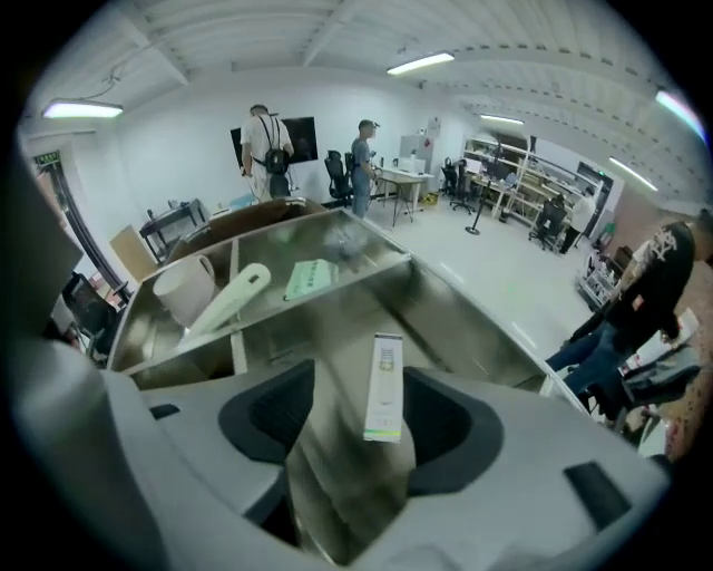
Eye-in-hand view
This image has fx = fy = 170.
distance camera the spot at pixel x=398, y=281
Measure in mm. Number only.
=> 234
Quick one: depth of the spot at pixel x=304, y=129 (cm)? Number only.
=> 202.0
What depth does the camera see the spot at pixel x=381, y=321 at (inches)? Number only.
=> 9.3
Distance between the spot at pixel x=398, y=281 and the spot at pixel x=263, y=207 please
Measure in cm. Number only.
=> 53.3
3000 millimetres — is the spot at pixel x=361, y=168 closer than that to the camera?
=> yes
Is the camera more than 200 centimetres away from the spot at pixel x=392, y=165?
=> yes
